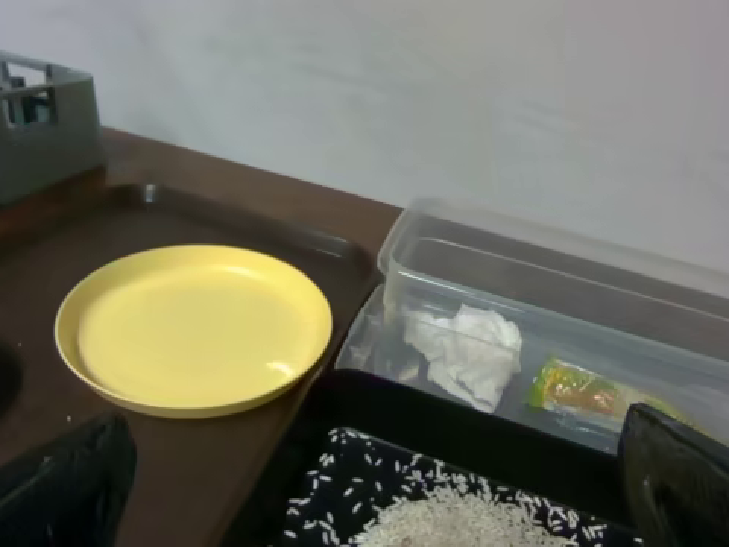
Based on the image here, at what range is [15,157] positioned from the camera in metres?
0.488

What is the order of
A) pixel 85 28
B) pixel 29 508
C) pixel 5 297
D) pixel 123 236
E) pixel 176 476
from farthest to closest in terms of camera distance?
pixel 85 28 → pixel 123 236 → pixel 5 297 → pixel 176 476 → pixel 29 508

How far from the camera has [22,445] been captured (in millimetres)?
265

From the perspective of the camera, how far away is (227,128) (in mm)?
659

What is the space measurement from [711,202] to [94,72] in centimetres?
79.3

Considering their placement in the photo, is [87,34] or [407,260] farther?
[87,34]

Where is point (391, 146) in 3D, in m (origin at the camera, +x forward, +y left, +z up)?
(0.603, -0.033, 0.155)

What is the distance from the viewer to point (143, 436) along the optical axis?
28.0 centimetres

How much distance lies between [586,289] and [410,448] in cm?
19.5

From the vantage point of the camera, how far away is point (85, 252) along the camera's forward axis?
1.405 feet

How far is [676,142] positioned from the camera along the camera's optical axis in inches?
20.08

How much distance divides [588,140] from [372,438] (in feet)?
1.358

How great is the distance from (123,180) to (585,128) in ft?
1.721

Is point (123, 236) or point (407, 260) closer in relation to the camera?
point (407, 260)

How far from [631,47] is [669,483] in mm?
531

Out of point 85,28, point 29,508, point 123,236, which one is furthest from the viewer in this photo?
point 85,28

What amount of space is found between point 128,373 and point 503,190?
17.60 inches

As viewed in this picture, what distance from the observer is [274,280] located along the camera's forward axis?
1.374 feet

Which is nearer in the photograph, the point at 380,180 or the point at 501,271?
the point at 501,271

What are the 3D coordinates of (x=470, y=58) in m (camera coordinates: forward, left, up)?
(0.534, -0.116, 0.234)

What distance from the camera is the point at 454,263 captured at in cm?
40.0

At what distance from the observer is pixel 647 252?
566 mm

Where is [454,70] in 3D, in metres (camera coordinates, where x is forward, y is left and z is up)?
(0.544, -0.101, 0.225)
